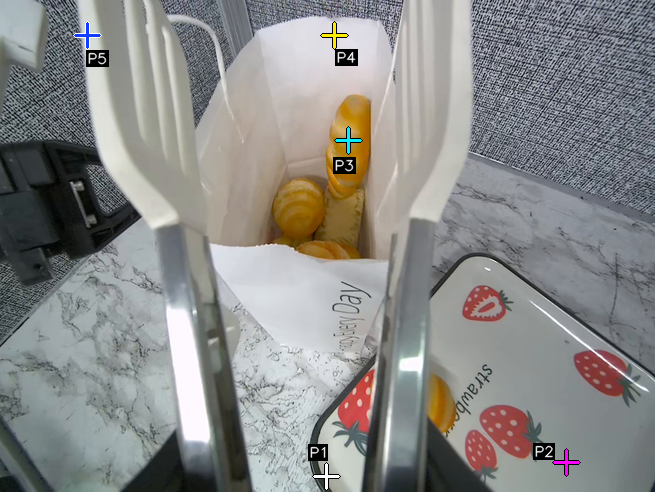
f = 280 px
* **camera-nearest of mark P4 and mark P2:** Mark P4.
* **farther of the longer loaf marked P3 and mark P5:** The longer loaf marked P3.
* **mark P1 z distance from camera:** 31.2 cm.
